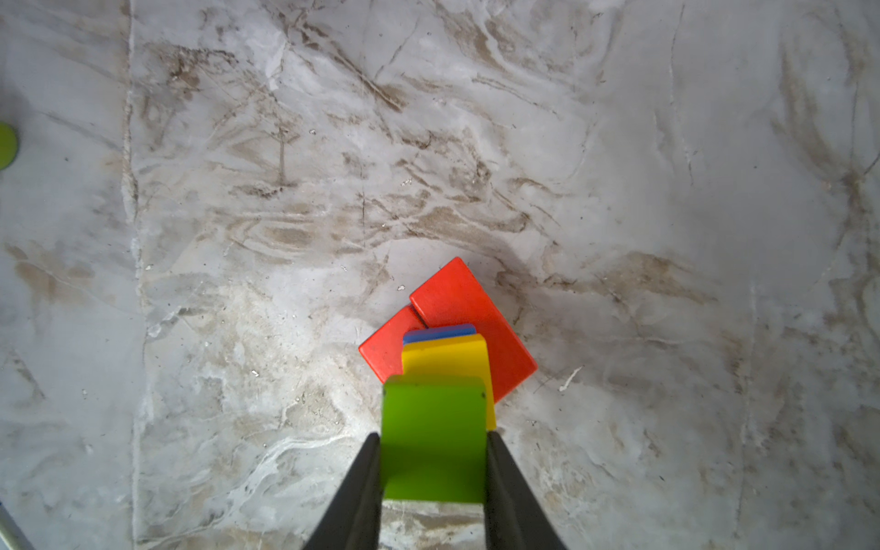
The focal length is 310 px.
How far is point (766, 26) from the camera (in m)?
0.182
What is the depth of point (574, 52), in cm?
18.5
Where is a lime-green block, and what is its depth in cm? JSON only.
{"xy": [432, 459], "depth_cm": 8.4}
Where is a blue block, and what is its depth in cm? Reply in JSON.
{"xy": [453, 331], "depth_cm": 12.3}
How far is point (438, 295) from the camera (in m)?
0.139
